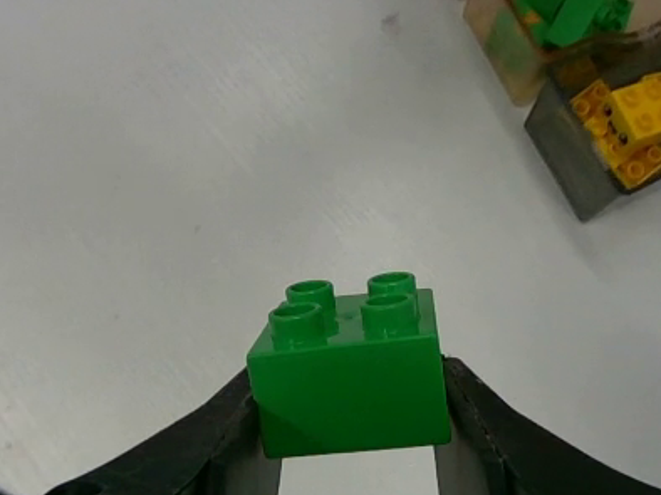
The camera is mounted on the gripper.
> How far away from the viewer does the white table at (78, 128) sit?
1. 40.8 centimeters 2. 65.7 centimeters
1
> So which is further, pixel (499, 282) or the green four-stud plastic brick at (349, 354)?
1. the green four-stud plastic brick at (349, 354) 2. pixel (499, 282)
2
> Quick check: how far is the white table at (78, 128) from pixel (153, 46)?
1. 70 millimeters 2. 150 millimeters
1
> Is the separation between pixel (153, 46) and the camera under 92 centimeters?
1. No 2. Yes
2
